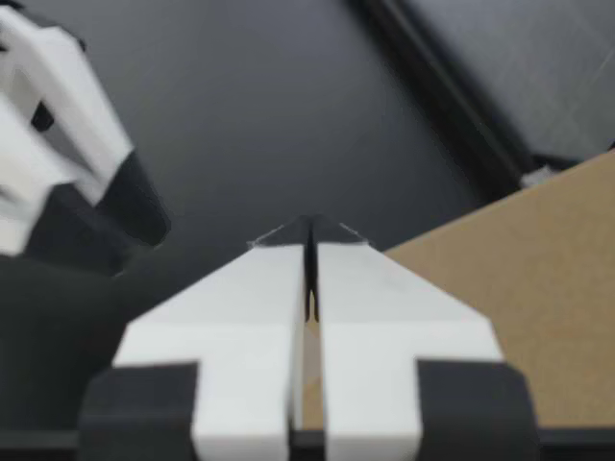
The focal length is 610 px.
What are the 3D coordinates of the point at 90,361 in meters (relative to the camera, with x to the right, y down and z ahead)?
(-0.112, 0.064, 0.320)

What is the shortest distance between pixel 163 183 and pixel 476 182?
19.1 cm

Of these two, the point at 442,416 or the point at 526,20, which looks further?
the point at 526,20

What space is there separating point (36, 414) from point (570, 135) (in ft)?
1.10

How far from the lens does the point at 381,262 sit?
0.09 meters

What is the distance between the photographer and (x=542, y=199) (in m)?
0.22

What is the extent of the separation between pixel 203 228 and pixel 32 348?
111 mm

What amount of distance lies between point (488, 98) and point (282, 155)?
0.434 feet

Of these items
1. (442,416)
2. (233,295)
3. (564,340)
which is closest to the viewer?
(442,416)

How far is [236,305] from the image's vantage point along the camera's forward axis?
0.07m

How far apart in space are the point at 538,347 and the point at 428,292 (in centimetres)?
14.1

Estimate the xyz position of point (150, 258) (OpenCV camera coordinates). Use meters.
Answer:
(-0.087, 0.011, 0.348)

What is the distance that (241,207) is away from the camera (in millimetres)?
361

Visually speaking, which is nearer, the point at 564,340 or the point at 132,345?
the point at 132,345

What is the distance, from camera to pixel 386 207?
368mm

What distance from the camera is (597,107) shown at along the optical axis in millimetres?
380

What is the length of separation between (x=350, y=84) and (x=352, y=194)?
84 mm

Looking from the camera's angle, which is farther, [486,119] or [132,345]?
[486,119]

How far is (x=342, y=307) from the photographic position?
72mm

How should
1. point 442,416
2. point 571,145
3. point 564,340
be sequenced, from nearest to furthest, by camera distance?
point 442,416 < point 564,340 < point 571,145

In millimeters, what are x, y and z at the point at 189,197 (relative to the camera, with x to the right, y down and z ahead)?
(-68, -25, 363)

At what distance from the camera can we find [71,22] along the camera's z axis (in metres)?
0.41

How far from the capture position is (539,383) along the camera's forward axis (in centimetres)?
19.8
